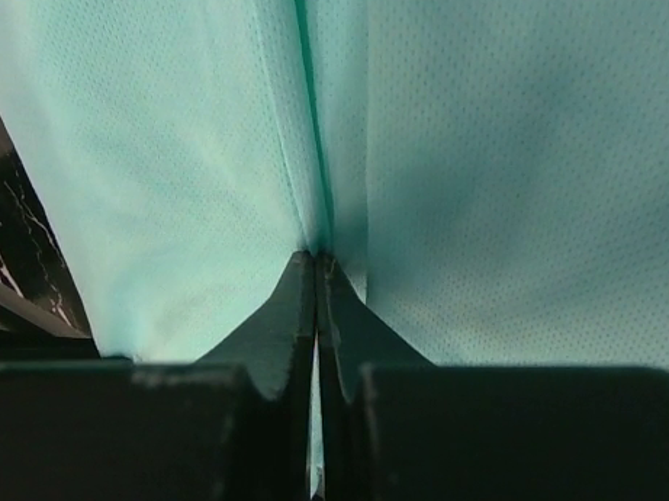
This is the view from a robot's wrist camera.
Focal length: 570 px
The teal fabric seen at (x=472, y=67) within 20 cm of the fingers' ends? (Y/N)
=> Y
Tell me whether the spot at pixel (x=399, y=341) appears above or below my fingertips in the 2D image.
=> below
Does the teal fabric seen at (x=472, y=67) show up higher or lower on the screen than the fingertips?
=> higher
